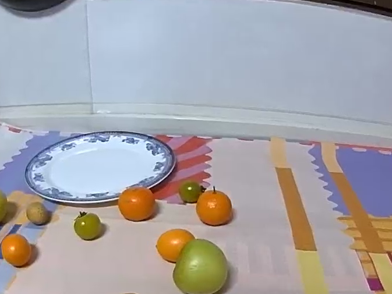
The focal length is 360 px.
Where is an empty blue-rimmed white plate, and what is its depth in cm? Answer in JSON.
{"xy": [100, 148], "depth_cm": 55.9}
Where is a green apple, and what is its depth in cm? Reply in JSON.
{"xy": [199, 268], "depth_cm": 28.5}
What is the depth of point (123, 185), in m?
0.462
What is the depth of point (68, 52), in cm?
54.6
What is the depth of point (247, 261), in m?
0.345
